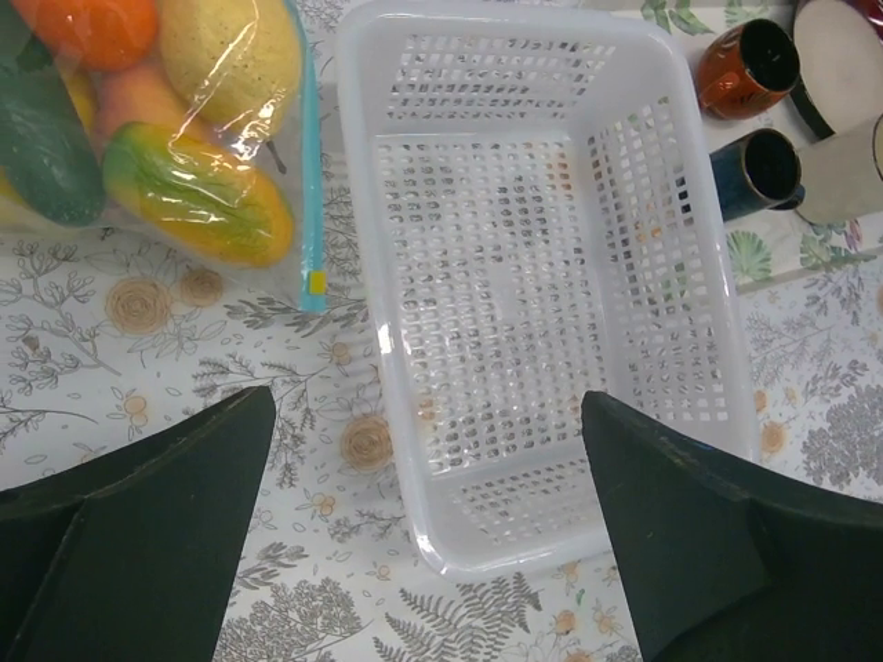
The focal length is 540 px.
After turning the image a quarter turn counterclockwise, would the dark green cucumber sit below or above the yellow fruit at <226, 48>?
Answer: below
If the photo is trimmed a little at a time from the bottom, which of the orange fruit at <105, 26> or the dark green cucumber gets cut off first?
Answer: the dark green cucumber
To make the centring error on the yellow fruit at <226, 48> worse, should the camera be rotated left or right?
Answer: right
